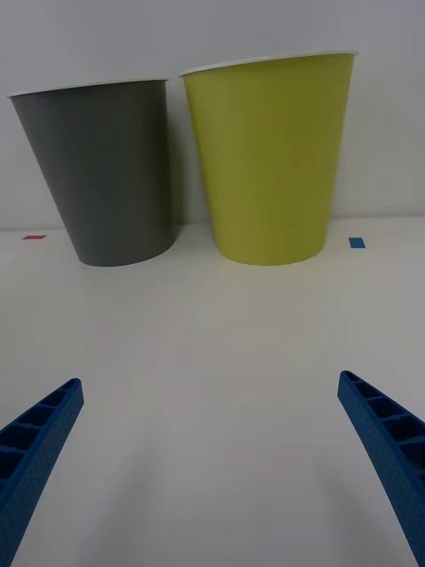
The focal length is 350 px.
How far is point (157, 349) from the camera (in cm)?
32.8
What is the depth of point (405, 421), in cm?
11.6
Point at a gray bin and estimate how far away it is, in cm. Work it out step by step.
Location: (106, 166)
Endpoints: (87, 86), (105, 266)
Size in pixels = √((105 − 87)² + (266 − 86)²) = 181 px
Real size ≈ 22.8 cm
Depth = focal length × real size / size in pixels = 350 × 22.8 / 181 = 44.1 cm
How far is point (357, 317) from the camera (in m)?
0.342
